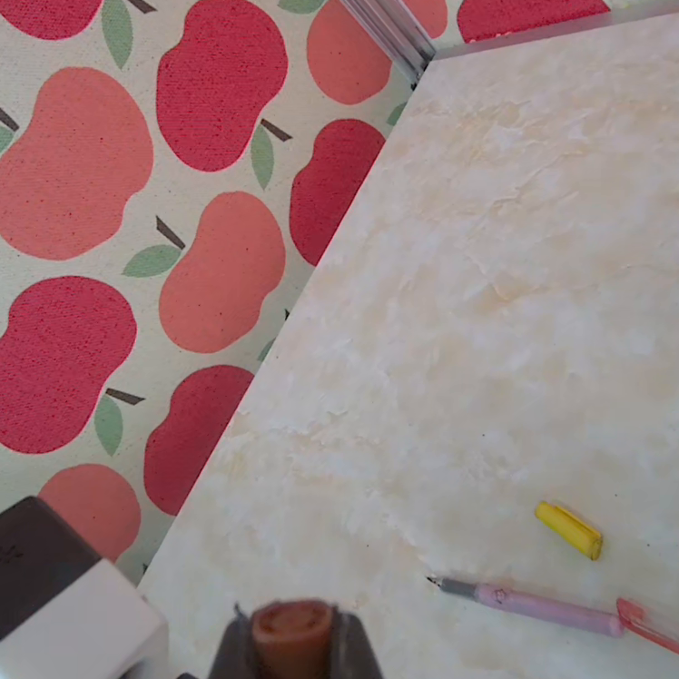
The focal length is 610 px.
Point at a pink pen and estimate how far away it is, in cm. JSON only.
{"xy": [502, 597], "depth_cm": 36.3}
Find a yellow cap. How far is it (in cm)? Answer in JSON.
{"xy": [550, 515], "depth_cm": 36.5}
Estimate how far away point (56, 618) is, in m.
0.120
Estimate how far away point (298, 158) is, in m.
0.750
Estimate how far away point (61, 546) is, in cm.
13.3
